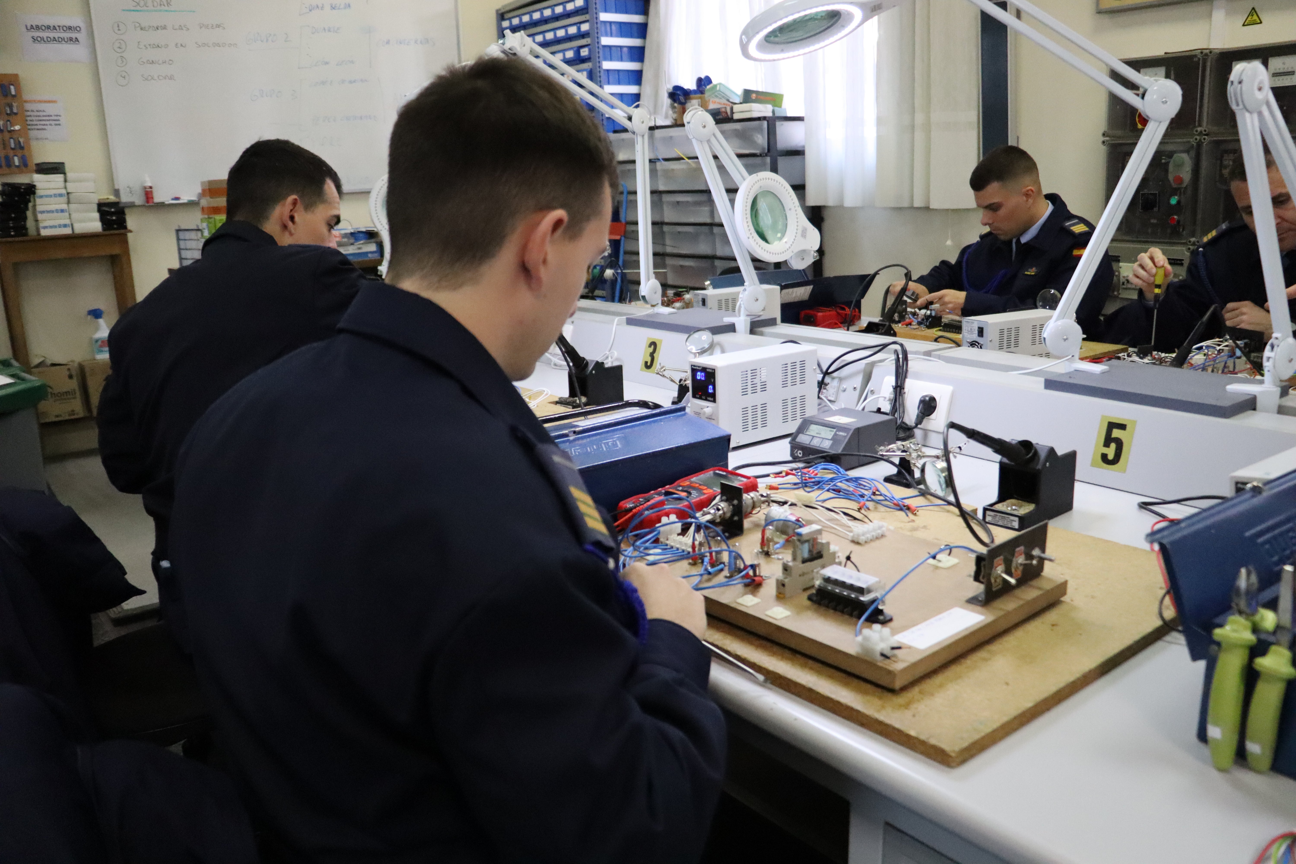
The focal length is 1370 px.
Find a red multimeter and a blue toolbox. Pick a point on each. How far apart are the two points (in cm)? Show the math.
Red multimeter: at (675, 491), depth ≈ 164.7 cm
Blue toolbox: at (636, 447), depth ≈ 167.4 cm
Gap in the image plane ≈ 7.1 cm
Depth gap = 167.4 - 164.7 = 2.7 cm
Total distance = sqrt(gap in the image plane^2 + depth gap^2) = sqrt(7.1^2 + 2.7^2) = 7.6 cm
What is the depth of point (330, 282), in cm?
196.6
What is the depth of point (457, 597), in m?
1.000
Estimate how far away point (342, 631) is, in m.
1.030
